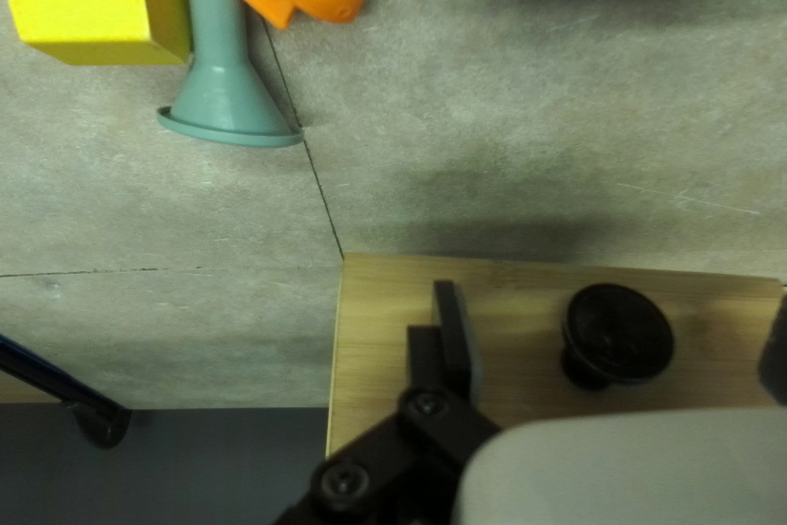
the black knob at [620, 334]_width	3 centimetres
the black knob at [620, 334] range from camera	16 centimetres
